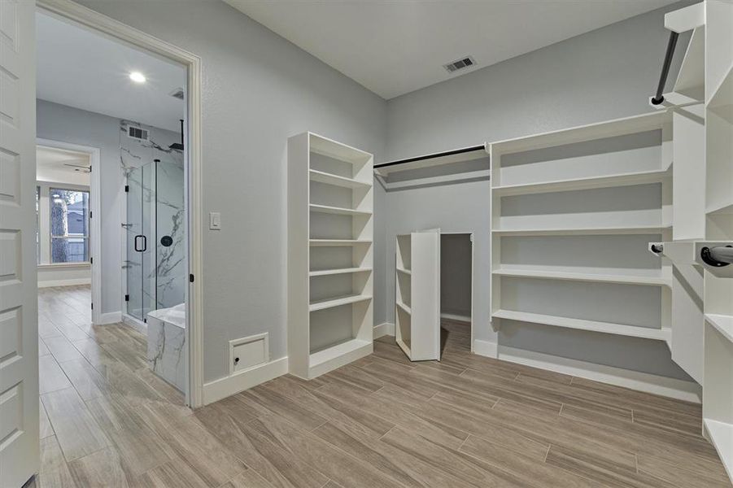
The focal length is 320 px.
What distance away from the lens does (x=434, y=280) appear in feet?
9.41

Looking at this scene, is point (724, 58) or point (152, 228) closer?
point (724, 58)

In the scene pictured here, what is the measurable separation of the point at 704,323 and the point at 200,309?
247 cm

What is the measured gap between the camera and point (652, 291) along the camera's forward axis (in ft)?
7.70

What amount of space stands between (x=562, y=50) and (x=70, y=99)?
530cm

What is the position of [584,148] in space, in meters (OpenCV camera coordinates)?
(1.79, -0.78, 2.59)

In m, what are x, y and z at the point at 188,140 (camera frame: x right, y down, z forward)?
(-1.20, -0.70, 2.12)

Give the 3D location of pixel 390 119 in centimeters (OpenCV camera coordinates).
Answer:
(30, -152, 384)

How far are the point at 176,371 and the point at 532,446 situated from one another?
244cm

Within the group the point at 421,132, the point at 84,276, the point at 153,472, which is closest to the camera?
the point at 153,472

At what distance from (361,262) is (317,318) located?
0.71m

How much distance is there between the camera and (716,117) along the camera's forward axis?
3.30 feet

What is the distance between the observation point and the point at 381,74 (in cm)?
328

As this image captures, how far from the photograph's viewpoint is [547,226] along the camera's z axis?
274 cm

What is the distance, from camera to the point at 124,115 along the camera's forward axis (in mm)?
4242

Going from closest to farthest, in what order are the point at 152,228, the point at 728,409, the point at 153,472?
the point at 728,409
the point at 153,472
the point at 152,228

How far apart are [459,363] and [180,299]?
11.6 ft

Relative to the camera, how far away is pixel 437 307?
113 inches

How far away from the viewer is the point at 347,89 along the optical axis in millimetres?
3348

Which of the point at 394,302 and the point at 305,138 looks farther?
the point at 394,302

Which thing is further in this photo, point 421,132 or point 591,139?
point 421,132

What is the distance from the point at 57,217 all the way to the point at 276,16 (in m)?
8.88

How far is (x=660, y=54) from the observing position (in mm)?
2316
